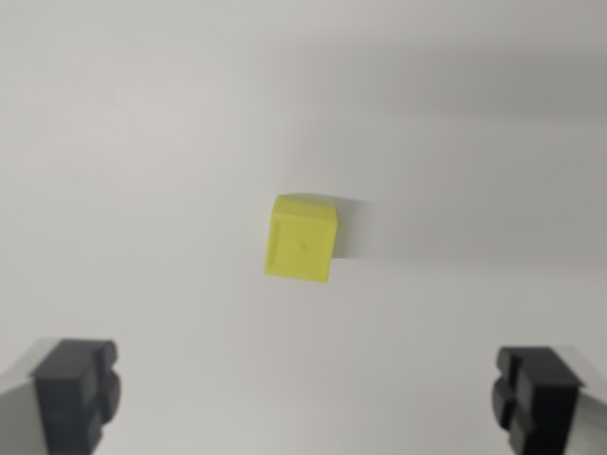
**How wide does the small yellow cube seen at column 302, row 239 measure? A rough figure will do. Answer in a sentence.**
To fit around the small yellow cube seen at column 302, row 239, the fingers should spread 5 centimeters.

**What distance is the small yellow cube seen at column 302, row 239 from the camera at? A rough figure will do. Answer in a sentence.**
The camera sees the small yellow cube seen at column 302, row 239 at a depth of 38 centimeters.

